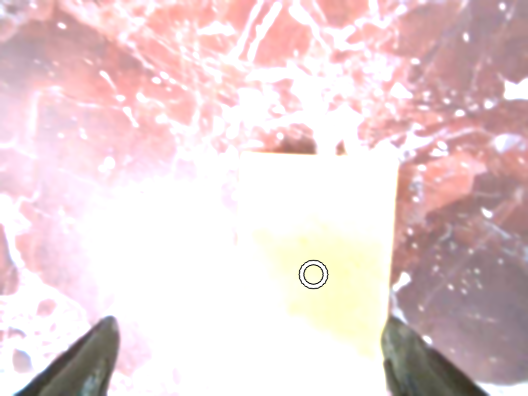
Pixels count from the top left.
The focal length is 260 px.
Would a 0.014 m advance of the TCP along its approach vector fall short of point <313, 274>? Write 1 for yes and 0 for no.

1

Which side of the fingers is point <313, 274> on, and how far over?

right 0.033 m

